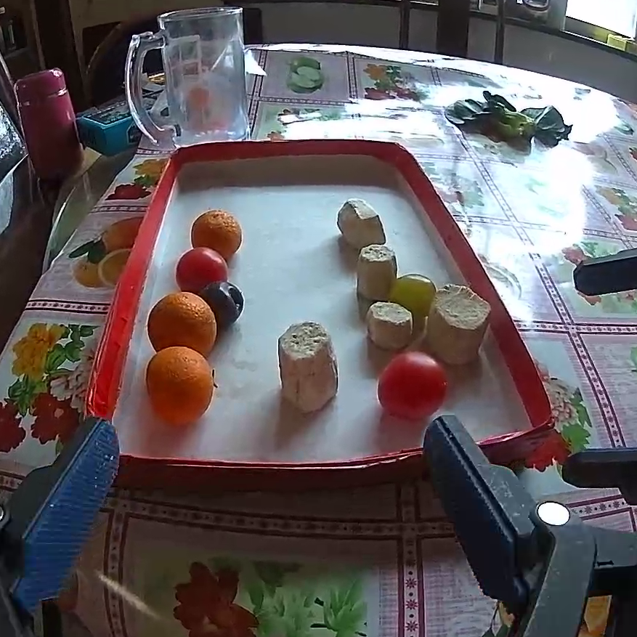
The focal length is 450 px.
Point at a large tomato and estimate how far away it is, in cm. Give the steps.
Pixel: (412, 385)
Edge pixels: (397, 418), (429, 355)
Apparent size = sqrt((429 - 397)^2 + (418 - 355)^2) = 71 px
Real size: about 2.9 cm
Distance from the camera = focal length * real size / apparent size = 450 * 2.9 / 71 = 18.4 cm
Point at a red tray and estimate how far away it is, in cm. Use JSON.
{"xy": [131, 325], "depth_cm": 21.7}
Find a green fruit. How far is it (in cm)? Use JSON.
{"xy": [412, 293], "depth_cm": 22.1}
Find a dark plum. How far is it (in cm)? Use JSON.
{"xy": [224, 301], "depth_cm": 21.8}
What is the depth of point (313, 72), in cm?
49.7
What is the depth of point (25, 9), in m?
1.095
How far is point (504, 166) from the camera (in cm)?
37.4
